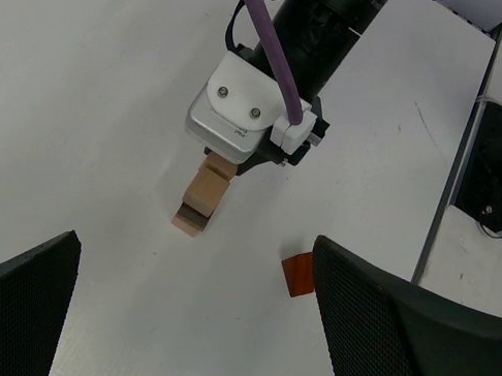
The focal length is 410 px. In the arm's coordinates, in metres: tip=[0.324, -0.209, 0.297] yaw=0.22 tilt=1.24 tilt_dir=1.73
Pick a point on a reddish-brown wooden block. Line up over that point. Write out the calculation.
Reddish-brown wooden block: pixel (299, 275)
Going straight down, the gripper lands at: (149, 306)
Error right in the picture ≈ 0.157 m
Error up in the picture ≈ 0.037 m
Picture right, in the arm's axes = (cos(yaw), sin(yaw)) = (cos(0.22), sin(0.22)) = (0.976, 0.218)
Picture up, in the arm's axes = (-sin(yaw), cos(yaw)) = (-0.218, 0.976)
Move = error right × picture right + error up × picture up = 0.157 × (0.976, 0.218) + 0.037 × (-0.218, 0.976) = (0.145, 0.070) m
Goal = tip + move = (0.324, -0.209) + (0.145, 0.070) = (0.469, -0.139) m
Length of the move = √(0.145² + 0.070²) = 0.161 m
Lined up already (within 0.02 m)? 0.161 ≥ 0.02, so no
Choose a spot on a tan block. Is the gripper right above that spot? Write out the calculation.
Tan block: pixel (205, 192)
Going straight down, the gripper lands at: (149, 306)
Error right in the picture ≈ 0.037 m
Error up in the picture ≈ 0.090 m
Picture right, in the arm's axes = (cos(yaw), sin(yaw)) = (cos(0.22), sin(0.22)) = (0.976, 0.218)
Picture up, in the arm's axes = (-sin(yaw), cos(yaw)) = (-0.218, 0.976)
Move = error right × picture right + error up × picture up = 0.037 × (0.976, 0.218) + 0.090 × (-0.218, 0.976) = (0.016, 0.096) m
Goal = tip + move = (0.324, -0.209) + (0.016, 0.096) = (0.340, -0.113) m
Length of the move = √(0.016² + 0.096²) = 0.097 m
Lined up (within 0.02 m)? 0.097 ≥ 0.02, so no
